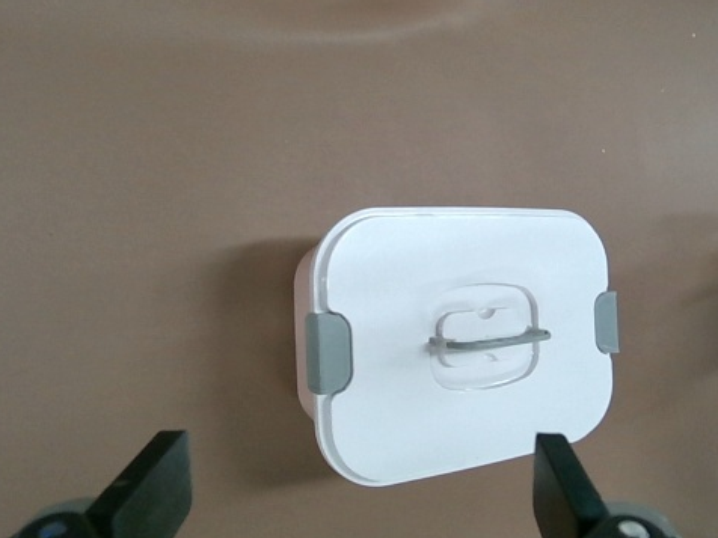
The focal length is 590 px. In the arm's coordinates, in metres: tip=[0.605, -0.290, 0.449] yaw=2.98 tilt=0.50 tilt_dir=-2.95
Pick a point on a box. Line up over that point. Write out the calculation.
Box: at (462, 314)
Spot straight below the gripper: (177, 344)
Error right in the picture ≈ 0.227 m
Error up in the picture ≈ 0.025 m
Picture right, in the arm's axes = (cos(yaw), sin(yaw)) = (cos(2.98), sin(2.98)) = (-0.987, 0.161)
Picture up, in the arm's axes = (-sin(yaw), cos(yaw)) = (-0.161, -0.987)
Move = error right * picture right + error up * picture up = 0.227 * (-0.987, 0.161) + 0.025 * (-0.161, -0.987) = (-0.228, 0.012) m
Goal = tip + move = (0.605, -0.290) + (-0.228, 0.012) = (0.377, -0.278) m
Length of the move = sqrt((-0.228)^2 + 0.012^2) = 0.228 m
Already lined up (within 0.02 m)? 0.228 >= 0.02, so no
